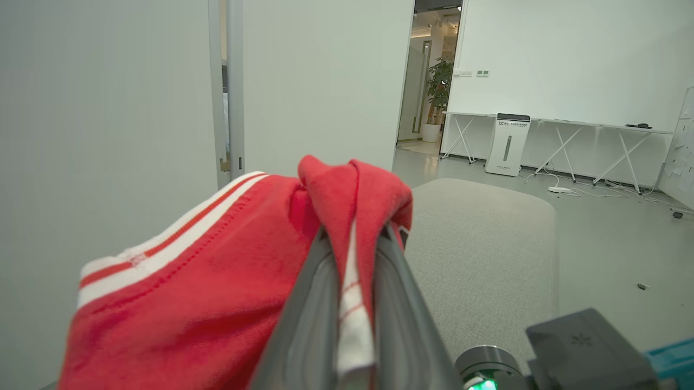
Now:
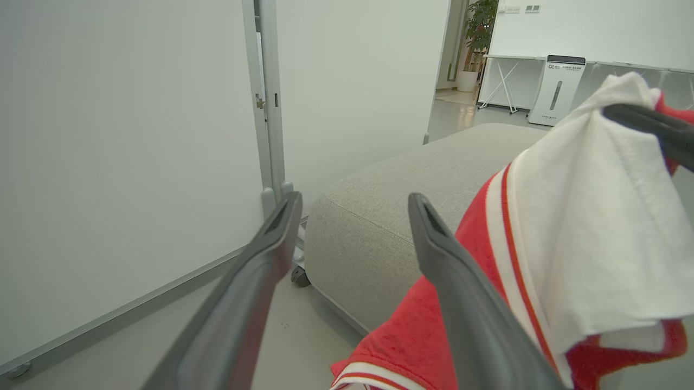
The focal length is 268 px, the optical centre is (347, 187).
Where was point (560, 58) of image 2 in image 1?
[508, 116]
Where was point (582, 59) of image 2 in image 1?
[527, 117]
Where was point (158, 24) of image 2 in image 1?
[128, 100]
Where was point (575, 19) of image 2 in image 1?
[518, 83]
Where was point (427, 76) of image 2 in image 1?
[386, 136]
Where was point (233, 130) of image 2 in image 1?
[195, 192]
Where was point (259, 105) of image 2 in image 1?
[223, 168]
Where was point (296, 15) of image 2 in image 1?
[261, 90]
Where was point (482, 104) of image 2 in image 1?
[444, 154]
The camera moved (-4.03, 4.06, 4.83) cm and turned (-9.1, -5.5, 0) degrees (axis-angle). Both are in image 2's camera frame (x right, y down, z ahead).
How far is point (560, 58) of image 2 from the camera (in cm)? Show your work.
Same point in image 1: (508, 116)
Lens distortion: too large to triangulate
Estimated depth ≈ 260.1 cm
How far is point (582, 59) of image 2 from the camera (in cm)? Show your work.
Same point in image 1: (527, 117)
Lens distortion: too large to triangulate
Estimated depth ≈ 252.1 cm
